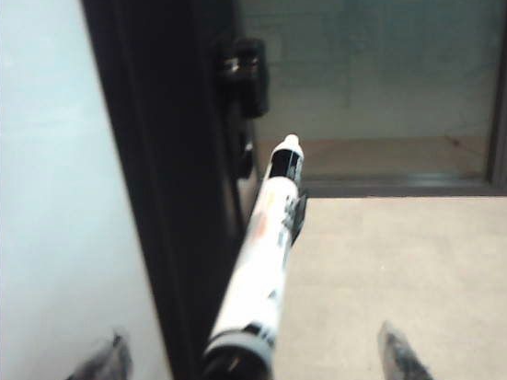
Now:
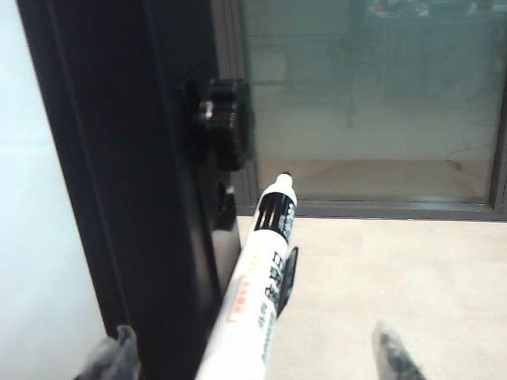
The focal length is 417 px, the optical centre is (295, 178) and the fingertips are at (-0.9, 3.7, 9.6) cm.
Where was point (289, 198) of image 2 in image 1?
[297, 153]
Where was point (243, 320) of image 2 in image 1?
[265, 242]
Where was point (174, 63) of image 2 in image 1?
[207, 25]
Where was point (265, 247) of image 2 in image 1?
[279, 190]
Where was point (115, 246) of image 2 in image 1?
[159, 180]
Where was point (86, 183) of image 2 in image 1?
[135, 130]
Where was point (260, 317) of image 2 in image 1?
[279, 241]
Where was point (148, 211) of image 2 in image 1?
[187, 150]
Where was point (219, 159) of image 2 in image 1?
[242, 108]
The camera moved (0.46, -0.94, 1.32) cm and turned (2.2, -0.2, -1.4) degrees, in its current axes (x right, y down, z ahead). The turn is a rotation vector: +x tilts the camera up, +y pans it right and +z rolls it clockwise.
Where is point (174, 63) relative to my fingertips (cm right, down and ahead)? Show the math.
Same point in image 1: (207, 25)
Lens distortion: small
Corrected for the turn = (207, 25) rotated by (-2.2, 0.2, 1.4) degrees = (213, 41)
Shift in x = 213 - 174 = 39 px
Pixels from centre = 213 - 295 = -82 px
Depth = (focal length * move right - pixels from centre * move ahead) / shift = (417 * 0.46 - (-82) * 1.32) / 39 = (191.82 - (-108.24)) / 39 = 300.06 / 39 = 7.7 cm
Right of the camera = (x - centre x) * depth / focal length = (174 - 295) * 7.7 / 417 = -2.2 cm
Down from the camera = (y - centre y) * depth / focal length = (63 - 178) * 7.7 / 417 = -2.1 cm
From the fingertips = (right, down, depth) - fingertips = (-2.2, -2.1, 7.7) - (-0.9, 3.7, 9.6) = (-1.3, -5.8, -1.9) cm
Between the fingers? no
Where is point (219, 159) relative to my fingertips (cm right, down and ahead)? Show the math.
Same point in image 1: (242, 108)
Lens distortion: small
Corrected for the turn = (242, 108) rotated by (-2.2, 0.2, 1.4) degrees = (245, 123)
Shift in y = 123 - 159 = -36 px
Pixels from centre = 123 - 178 = -55 px
Depth = (focal length * move down - pixels from centre * move ahead) / shift = (417 * (-0.94) - (-55) * 1.32) / (-36) = (-391.98 - (-72.6)) / (-36) = -319.38 / (-36) = 8.9 cm
Right of the camera = (x - centre x) * depth / focal length = (219 - 295) * 8.9 / 417 = -1.6 cm
Down from the camera = (y - centre y) * depth / focal length = (159 - 178) * 8.9 / 417 = -0.4 cm
From the fingertips = (right, down, depth) - fingertips = (-1.6, -0.4, 8.9) - (-0.9, 3.7, 9.6) = (-0.7, -4.1, -0.7) cm
Between the fingers? no
